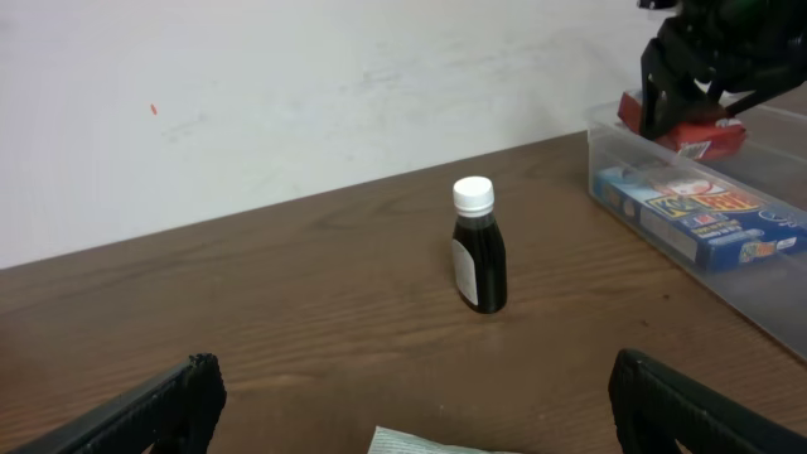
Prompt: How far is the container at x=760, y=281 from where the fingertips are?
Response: 303 mm.

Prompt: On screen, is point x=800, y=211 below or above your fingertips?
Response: Above.

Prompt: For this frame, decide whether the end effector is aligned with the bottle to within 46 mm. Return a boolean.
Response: False

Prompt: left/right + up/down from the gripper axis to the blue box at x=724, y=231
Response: Right by 237 mm, down by 63 mm.

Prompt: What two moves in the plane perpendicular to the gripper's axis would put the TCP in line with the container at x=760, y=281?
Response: Right by 242 mm, down by 83 mm.

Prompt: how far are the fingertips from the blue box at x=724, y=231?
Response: 317 mm.

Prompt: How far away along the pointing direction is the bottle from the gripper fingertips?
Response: 205 mm.

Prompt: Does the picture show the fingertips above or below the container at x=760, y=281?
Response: Below.

